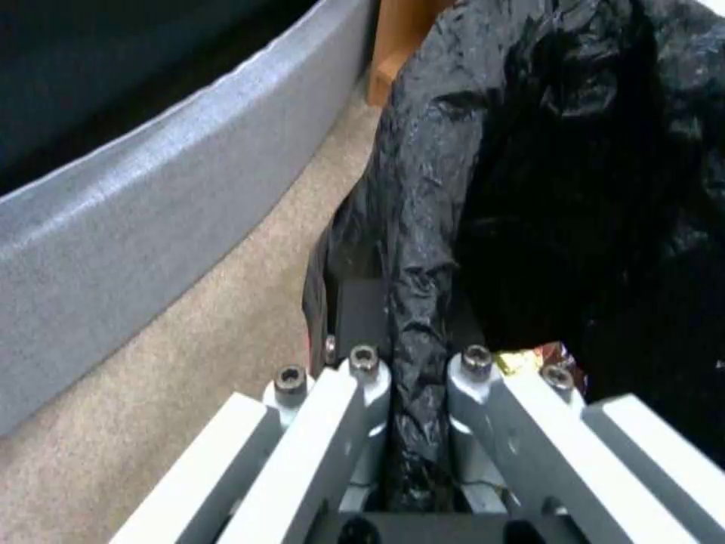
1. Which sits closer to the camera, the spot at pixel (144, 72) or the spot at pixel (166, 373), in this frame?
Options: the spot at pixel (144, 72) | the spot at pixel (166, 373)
the spot at pixel (144, 72)
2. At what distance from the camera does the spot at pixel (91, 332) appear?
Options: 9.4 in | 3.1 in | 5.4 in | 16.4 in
16.4 in
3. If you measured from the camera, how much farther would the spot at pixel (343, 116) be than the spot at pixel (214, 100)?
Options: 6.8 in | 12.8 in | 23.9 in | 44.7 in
12.8 in
